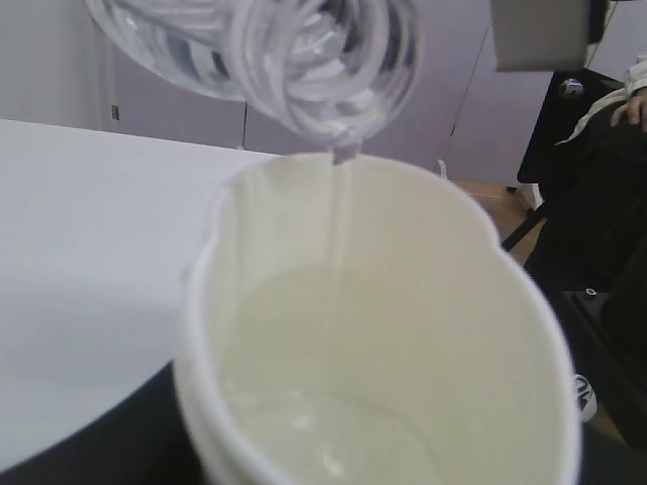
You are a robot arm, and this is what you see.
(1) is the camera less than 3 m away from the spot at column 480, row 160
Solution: Yes.
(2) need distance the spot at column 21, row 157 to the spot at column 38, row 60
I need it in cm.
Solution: 76.4 cm or so.
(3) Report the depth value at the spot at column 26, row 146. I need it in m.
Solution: That's 0.427 m.
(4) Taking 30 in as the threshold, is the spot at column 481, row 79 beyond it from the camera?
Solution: Yes.
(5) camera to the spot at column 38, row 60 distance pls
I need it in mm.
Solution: It's 1033 mm away.
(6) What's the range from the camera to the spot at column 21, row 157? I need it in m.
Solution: 0.411 m.
